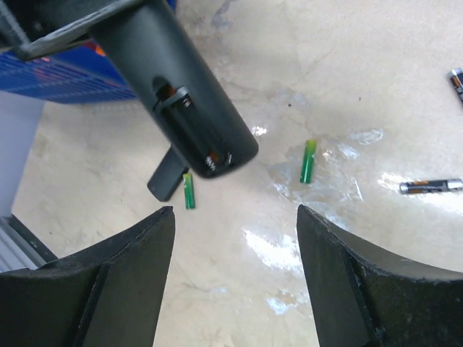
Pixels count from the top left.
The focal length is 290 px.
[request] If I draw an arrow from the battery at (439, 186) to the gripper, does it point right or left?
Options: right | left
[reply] left
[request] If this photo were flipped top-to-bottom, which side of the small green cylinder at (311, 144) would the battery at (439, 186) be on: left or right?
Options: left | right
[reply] right
